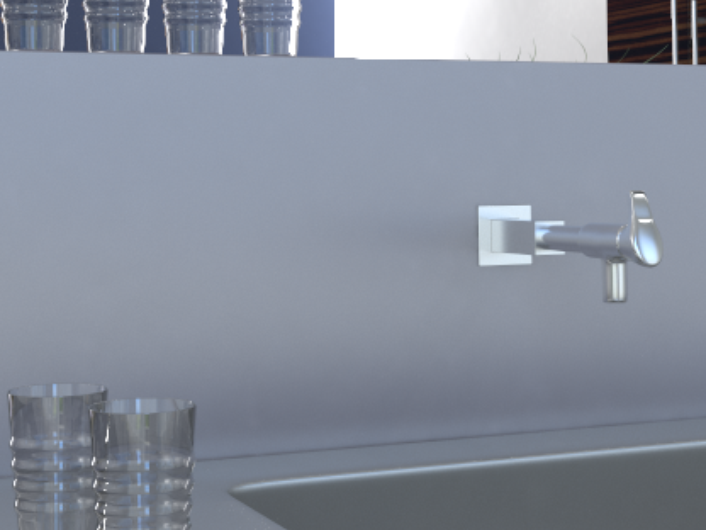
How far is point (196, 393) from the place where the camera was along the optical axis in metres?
1.47

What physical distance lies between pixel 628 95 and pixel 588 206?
0.13 metres

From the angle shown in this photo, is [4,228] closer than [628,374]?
Yes

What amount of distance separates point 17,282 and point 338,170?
0.34 m

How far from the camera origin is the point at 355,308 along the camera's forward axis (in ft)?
5.01

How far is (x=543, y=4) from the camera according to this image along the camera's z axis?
6838mm

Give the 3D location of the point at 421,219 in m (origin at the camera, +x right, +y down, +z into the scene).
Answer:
(0.07, -0.05, 1.55)

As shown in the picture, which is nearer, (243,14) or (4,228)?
(4,228)

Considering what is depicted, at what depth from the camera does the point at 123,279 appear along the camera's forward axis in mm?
1430

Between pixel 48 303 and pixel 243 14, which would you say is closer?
pixel 48 303

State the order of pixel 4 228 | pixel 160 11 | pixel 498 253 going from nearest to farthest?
pixel 4 228, pixel 498 253, pixel 160 11

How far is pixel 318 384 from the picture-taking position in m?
1.52

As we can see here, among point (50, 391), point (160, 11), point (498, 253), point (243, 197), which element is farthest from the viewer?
point (160, 11)

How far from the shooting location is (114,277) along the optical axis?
4.68 feet

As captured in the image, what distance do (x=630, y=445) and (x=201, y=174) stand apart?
20.0 inches

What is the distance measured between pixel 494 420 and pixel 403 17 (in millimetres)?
6807

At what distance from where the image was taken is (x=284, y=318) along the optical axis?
4.91 ft

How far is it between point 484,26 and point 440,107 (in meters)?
5.93

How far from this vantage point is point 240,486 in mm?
1367

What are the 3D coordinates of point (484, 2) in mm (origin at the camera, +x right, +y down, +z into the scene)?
(650, -1293, 7359)

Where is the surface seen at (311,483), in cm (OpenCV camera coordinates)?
(-4, 20, 140)

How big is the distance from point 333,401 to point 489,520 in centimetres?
19

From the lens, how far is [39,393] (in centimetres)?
112
